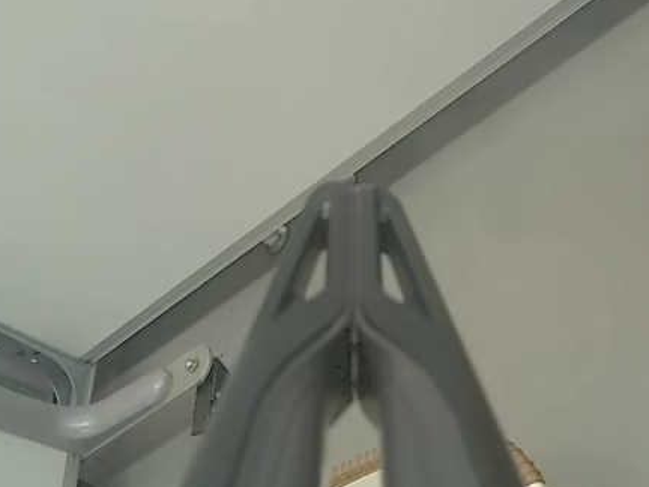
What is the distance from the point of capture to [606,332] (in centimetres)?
58.0

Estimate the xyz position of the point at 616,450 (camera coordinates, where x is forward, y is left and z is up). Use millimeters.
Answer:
(537, -206, -144)

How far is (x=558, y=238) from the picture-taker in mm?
649

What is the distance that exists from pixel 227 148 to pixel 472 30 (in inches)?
10.68

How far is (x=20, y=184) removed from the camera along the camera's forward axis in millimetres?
750

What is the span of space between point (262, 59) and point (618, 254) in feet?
1.172

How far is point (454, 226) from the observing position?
0.741m

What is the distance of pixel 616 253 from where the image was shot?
0.603 m

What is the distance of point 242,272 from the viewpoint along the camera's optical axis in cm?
94.9

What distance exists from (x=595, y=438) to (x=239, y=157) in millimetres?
421

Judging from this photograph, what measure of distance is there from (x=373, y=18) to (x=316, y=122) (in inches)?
5.01

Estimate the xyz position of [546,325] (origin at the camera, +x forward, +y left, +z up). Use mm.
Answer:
(619, -183, -66)

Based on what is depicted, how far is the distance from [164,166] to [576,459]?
0.466 metres

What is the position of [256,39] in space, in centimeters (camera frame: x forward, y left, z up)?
(66.3, 6.3, 18.8)

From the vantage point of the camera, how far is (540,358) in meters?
0.609

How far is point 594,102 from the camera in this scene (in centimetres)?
68.9

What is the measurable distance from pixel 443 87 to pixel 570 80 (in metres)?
0.127

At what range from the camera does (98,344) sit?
94.9 centimetres
